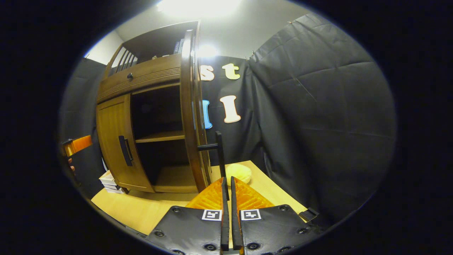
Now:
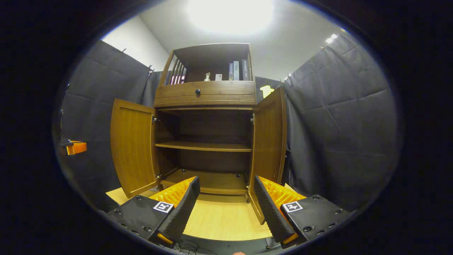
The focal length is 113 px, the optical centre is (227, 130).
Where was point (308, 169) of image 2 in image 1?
[285, 151]
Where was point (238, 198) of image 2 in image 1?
hidden
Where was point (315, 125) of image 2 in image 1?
[287, 100]
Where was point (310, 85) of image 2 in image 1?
[276, 58]
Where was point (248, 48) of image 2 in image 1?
[197, 26]
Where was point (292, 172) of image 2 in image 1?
[267, 154]
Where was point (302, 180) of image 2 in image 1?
[280, 164]
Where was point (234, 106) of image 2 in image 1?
[166, 83]
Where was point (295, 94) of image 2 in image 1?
[261, 68]
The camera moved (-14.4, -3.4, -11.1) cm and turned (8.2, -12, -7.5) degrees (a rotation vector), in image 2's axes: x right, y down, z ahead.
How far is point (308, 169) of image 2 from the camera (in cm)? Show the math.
Same point in image 1: (285, 151)
Lens distortion: too large to triangulate
Estimated depth: about 74.5 cm
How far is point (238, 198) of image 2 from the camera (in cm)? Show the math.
Same point in image 1: hidden, so can't triangulate
Estimated depth: about 56.8 cm
